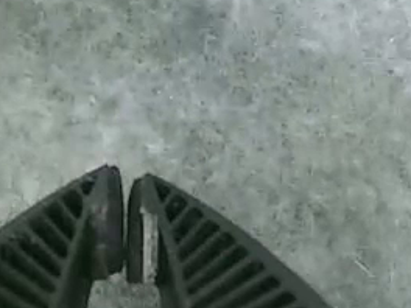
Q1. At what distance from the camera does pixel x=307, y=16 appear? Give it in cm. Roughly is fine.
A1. Looks like 19cm.

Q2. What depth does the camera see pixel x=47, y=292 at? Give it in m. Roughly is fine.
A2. Pixel x=47, y=292 sits about 0.10m away.

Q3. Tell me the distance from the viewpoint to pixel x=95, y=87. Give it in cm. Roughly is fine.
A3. That's 16cm.

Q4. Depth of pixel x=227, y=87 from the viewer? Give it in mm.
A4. About 175mm.

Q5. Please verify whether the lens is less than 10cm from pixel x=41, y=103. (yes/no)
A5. No.

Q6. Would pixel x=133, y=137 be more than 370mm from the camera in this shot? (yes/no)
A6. No.

